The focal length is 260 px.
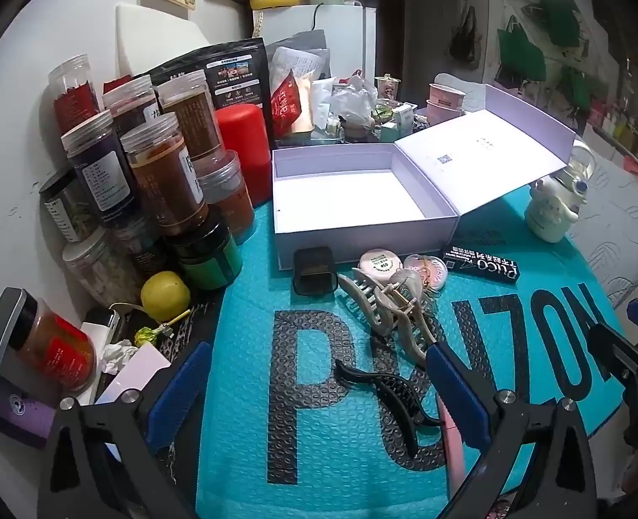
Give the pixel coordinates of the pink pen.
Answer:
(448, 422)

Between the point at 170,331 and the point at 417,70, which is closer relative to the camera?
the point at 170,331

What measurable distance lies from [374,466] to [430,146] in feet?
1.44

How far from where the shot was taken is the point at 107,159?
16.8cm

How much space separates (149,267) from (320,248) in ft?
0.66

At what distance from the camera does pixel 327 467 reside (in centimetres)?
15.9

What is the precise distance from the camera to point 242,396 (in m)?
0.20

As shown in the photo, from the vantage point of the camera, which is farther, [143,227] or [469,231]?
[469,231]

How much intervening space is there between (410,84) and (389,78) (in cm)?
297.2

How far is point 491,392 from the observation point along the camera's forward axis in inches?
2.39

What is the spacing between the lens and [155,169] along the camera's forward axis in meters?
0.19

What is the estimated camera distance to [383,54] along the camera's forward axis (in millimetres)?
2805

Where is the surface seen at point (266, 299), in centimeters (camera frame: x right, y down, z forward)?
(-5.8, 4.4, 27.9)

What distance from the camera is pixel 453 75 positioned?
183.4 centimetres

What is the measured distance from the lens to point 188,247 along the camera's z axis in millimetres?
241

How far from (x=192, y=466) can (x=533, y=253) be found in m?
0.53

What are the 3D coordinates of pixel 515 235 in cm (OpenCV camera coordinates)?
(33.4, -4.2, 34.7)

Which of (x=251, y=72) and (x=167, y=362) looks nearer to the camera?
(x=167, y=362)
